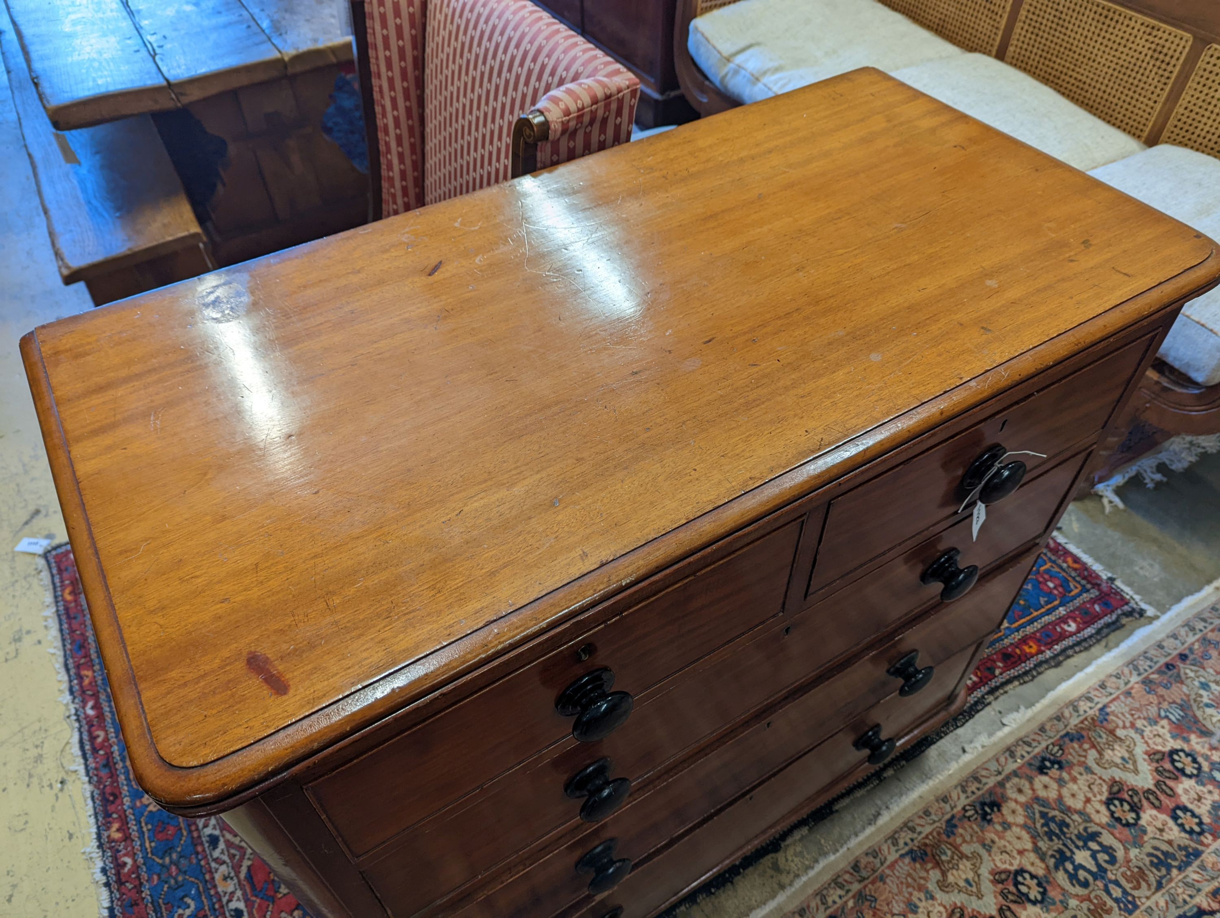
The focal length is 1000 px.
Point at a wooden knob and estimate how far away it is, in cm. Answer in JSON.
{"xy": [594, 706], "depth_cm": 80.7}
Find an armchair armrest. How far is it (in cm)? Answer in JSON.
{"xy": [576, 120], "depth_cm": 118.2}
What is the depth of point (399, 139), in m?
1.617
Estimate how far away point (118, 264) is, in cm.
164.3
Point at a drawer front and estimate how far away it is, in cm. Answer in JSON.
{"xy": [536, 693], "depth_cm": 78.1}
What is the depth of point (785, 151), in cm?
107.1
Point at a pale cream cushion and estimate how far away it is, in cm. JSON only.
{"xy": [1022, 110], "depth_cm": 186.2}
